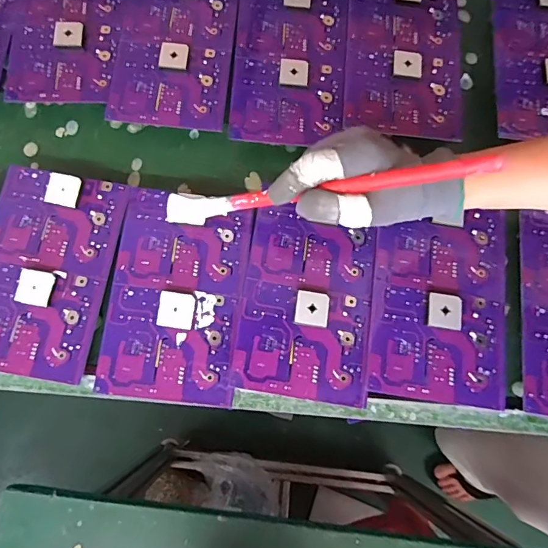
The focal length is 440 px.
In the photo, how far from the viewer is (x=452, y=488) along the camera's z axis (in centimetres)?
115.4

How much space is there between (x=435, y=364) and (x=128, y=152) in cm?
38.2

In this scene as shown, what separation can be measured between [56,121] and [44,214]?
12.2cm

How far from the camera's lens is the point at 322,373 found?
0.422 m

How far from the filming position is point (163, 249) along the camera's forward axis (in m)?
0.432

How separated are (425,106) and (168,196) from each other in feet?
0.954

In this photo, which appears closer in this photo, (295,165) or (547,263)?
(295,165)

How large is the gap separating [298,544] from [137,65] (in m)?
0.517

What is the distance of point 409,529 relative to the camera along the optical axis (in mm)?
1136

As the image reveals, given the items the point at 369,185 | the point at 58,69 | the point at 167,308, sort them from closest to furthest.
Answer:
the point at 369,185, the point at 167,308, the point at 58,69

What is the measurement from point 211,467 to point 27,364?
0.733 metres

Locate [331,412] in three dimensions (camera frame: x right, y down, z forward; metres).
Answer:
(0.052, 0.126, 0.427)

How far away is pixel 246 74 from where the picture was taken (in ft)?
1.517

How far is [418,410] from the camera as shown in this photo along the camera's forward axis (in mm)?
432

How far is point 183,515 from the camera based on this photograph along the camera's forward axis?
455mm

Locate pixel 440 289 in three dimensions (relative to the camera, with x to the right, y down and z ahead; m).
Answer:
(0.159, 0.014, 0.436)

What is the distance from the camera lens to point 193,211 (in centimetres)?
42.3

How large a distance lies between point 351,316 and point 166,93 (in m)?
0.305

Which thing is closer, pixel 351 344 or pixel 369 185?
pixel 369 185

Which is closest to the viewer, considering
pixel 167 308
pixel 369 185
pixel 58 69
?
pixel 369 185

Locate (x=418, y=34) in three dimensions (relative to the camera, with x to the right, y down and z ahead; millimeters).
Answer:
(163, -270, 480)

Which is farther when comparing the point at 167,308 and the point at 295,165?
the point at 167,308

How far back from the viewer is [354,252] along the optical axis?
0.440m
